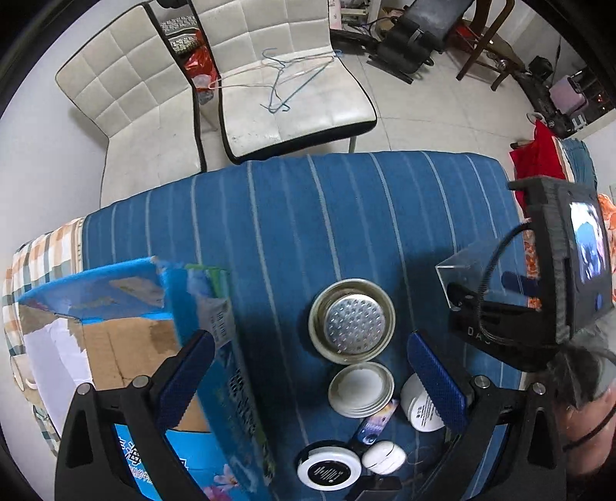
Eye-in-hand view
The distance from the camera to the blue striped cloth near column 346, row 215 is 24cm.
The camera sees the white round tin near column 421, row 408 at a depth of 19cm.
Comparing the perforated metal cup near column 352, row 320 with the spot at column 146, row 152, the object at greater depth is the spot at column 146, row 152.
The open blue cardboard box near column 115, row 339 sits 22cm from the camera.
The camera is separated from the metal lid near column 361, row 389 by 21cm.
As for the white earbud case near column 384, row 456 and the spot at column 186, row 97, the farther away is the spot at column 186, row 97.
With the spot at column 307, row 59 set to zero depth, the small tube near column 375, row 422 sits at -31cm.
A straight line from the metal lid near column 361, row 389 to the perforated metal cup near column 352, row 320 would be 8cm long.
